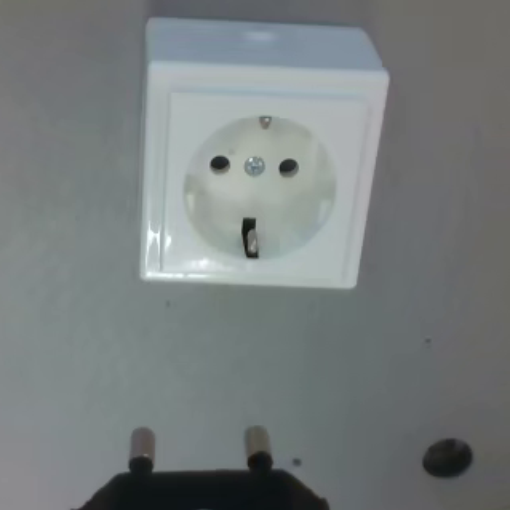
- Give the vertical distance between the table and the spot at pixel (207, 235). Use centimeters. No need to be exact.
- approximately 5 centimeters
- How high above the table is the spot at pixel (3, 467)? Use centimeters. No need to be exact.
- approximately 0 centimeters
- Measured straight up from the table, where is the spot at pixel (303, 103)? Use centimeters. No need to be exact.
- approximately 5 centimeters
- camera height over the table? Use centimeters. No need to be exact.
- approximately 29 centimeters
